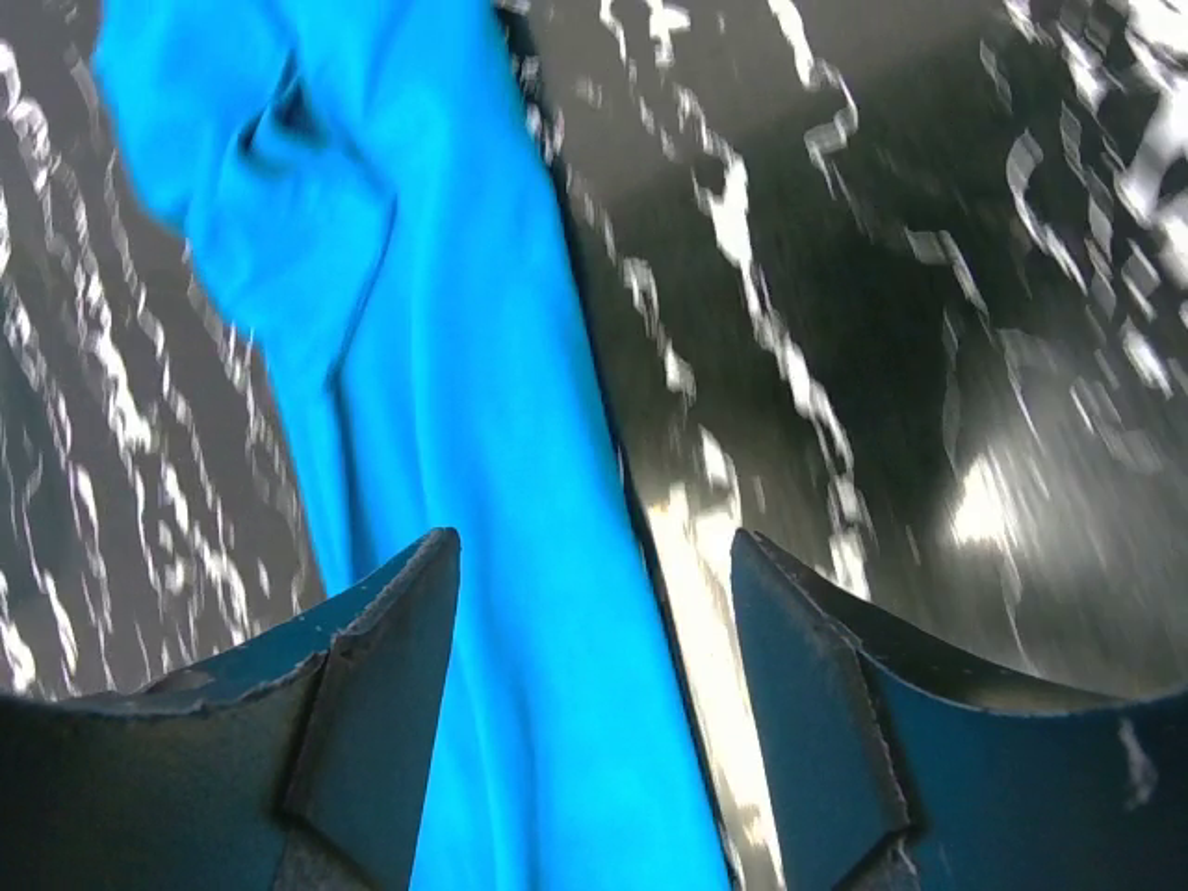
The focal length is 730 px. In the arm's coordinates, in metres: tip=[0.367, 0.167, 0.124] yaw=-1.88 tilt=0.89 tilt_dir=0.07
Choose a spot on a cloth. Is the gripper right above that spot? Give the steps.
Cloth: pixel (336, 149)
Going straight down, the gripper lands at: (732, 491)
Offset right in the image ~ -0.140 m
Offset up in the image ~ 0.126 m
Image right, in the arm's axes = (cos(yaw), sin(yaw)) = (cos(-1.88), sin(-1.88)) = (-0.304, -0.953)
Image up, in the arm's axes = (-sin(yaw), cos(yaw)) = (0.953, -0.304)
Move = offset right * image right + offset up * image up = -0.140 * (-0.304, -0.953) + 0.126 * (0.953, -0.304) = (0.163, 0.095) m
Target = tip + move = (0.367, 0.167) + (0.163, 0.095) = (0.530, 0.262) m
Length of the move = sqrt(0.163**2 + 0.095**2) = 0.189 m
Lined up (within 0.02 m)? 0.189 >= 0.02, so no
